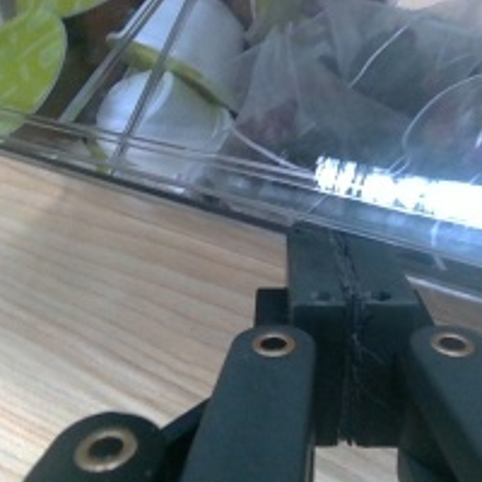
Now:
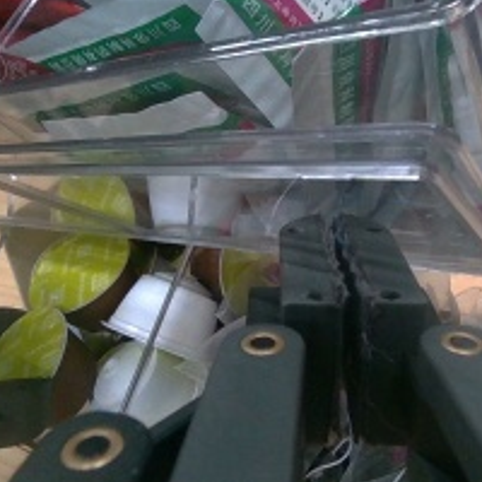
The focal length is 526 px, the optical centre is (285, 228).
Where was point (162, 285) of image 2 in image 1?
out of view
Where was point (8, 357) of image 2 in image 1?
out of view
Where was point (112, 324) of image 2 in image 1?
[118, 35]
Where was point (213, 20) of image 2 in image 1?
out of view
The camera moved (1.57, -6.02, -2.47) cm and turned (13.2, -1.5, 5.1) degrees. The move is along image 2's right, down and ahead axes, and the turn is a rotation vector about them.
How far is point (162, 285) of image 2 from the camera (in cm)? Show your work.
In image 1: out of view, so can't triangulate
Depth ~ 22.9 cm
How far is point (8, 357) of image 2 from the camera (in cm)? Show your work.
In image 1: out of view, so can't triangulate
Depth ~ 22.1 cm
